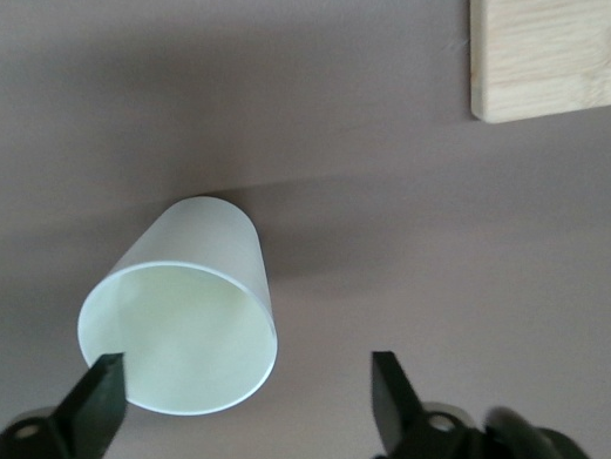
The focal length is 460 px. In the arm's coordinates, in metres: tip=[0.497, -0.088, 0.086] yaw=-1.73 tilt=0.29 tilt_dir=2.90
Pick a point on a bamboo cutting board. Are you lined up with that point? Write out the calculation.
Bamboo cutting board: pixel (559, 12)
Spot straight below the gripper: (258, 240)
Offset right in the picture ≈ 0.132 m
Offset up in the picture ≈ 0.115 m
Picture right, in the arm's axes = (cos(yaw), sin(yaw)) = (cos(-1.73), sin(-1.73)) = (-0.159, -0.987)
Picture up, in the arm's axes = (-sin(yaw), cos(yaw)) = (0.987, -0.159)
Move = offset right · picture right + offset up · picture up = 0.132 · (-0.159, -0.987) + 0.115 · (0.987, -0.159) = (0.093, -0.149) m
New position = tip + move = (0.497, -0.088) + (0.093, -0.149) = (0.590, -0.237) m
Distance to move = √(0.093² + (-0.149)²) = 0.176 m
Lined up (within 0.02 m)? 0.176 ≥ 0.02, so no
